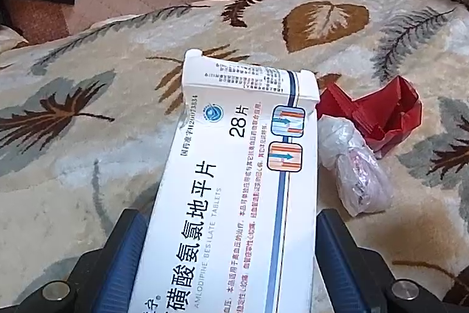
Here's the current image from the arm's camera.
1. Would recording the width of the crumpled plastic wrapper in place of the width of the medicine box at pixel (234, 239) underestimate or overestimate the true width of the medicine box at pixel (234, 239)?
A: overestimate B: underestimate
B
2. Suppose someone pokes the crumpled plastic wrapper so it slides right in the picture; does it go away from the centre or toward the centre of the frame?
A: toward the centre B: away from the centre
B
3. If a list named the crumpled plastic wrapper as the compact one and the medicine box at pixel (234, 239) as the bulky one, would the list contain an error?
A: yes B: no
B
